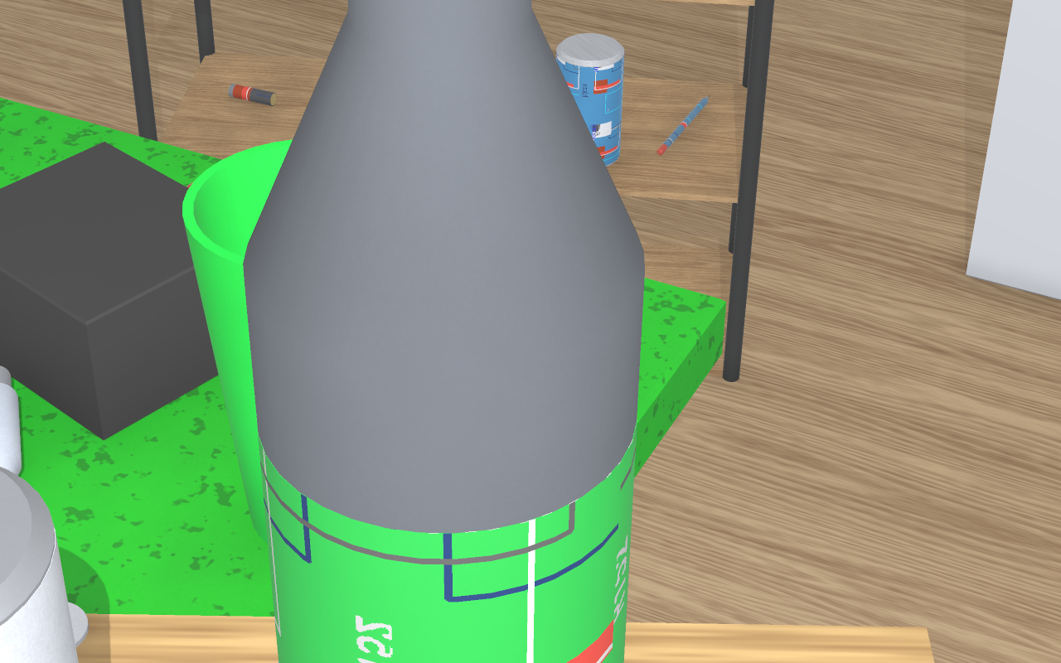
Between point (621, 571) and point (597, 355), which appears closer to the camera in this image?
point (597, 355)

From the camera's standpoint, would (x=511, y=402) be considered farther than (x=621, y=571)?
No

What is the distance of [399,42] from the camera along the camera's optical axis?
1.055ft

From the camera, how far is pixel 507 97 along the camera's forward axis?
1.072ft

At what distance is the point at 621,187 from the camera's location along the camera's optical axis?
1883mm

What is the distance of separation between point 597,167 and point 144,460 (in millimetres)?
302

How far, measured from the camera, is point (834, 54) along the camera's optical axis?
2.591 meters

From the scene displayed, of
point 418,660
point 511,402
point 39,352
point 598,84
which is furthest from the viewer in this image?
point 598,84

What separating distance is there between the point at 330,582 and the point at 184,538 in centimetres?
22.0

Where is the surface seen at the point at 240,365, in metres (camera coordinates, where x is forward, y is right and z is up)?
(0.529, -0.080, -0.009)

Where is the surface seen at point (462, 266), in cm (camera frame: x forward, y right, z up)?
(32.9, -1.2, 1.1)

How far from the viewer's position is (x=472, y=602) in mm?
365

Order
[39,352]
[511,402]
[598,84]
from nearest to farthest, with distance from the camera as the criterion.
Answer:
[511,402]
[39,352]
[598,84]

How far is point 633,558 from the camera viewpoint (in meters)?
1.770

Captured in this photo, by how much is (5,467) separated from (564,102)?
31.0 centimetres

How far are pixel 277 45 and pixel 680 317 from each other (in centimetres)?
199.5

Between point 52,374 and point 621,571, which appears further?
point 52,374

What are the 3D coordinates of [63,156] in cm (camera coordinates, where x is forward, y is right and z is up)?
(76.3, -18.5, 7.0)

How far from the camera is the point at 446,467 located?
0.345 meters

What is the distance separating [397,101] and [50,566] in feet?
0.443

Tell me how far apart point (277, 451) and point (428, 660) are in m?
0.051

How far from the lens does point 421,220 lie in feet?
1.074

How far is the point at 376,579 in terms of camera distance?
1.193 feet
